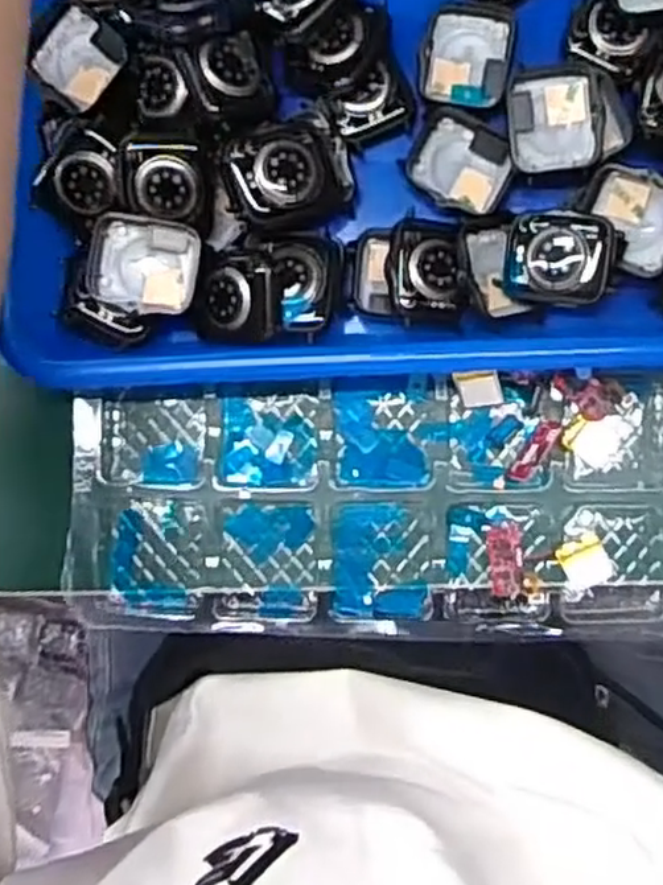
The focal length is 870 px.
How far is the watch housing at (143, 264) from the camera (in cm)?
34.5
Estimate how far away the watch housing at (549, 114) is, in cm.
34.9
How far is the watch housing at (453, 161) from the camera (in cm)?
35.9
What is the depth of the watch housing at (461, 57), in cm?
36.1
